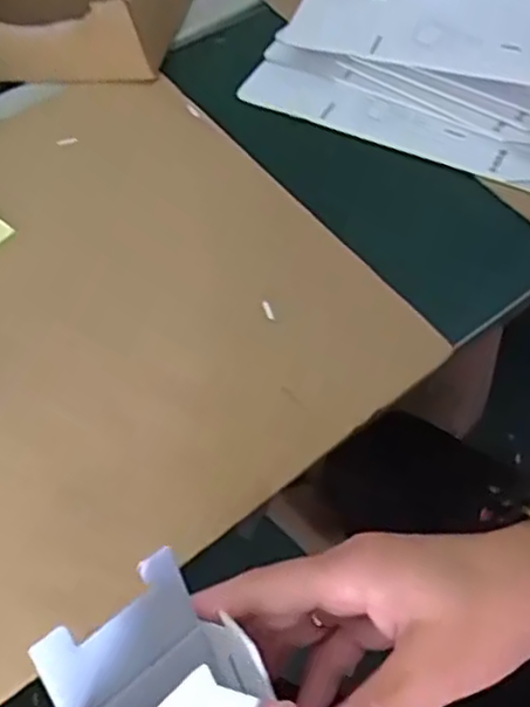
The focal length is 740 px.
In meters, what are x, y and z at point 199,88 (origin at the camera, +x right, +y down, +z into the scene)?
(-0.055, -0.227, 0.634)

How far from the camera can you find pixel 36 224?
58.5cm

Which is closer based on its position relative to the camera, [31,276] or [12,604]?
[12,604]

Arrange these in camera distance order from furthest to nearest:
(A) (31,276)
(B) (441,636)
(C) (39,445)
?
(A) (31,276)
(C) (39,445)
(B) (441,636)

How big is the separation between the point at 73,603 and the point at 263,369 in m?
0.172

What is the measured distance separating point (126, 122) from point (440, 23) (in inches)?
10.51

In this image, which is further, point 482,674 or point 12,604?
point 12,604

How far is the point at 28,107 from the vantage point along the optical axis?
0.652 meters

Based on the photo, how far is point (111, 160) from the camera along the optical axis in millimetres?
613

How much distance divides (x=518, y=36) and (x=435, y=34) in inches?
2.50

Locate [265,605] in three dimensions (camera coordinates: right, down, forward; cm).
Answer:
(0.1, 10.1, 30.3)

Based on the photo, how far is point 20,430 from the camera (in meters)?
0.489

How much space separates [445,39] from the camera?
550 millimetres

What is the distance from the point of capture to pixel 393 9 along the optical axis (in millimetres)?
580

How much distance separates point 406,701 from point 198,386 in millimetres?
240

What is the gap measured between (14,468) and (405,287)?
0.319 metres

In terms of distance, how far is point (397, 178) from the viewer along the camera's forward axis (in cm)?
57.2

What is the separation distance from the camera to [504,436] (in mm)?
1167

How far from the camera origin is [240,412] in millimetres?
455

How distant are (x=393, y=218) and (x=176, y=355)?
0.685 ft

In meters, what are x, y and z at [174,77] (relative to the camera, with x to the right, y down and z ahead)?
(-0.078, -0.240, 0.647)

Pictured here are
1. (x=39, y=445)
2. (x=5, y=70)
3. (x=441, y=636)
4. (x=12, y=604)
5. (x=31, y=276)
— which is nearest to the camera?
(x=441, y=636)

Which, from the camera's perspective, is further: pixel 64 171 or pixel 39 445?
pixel 64 171
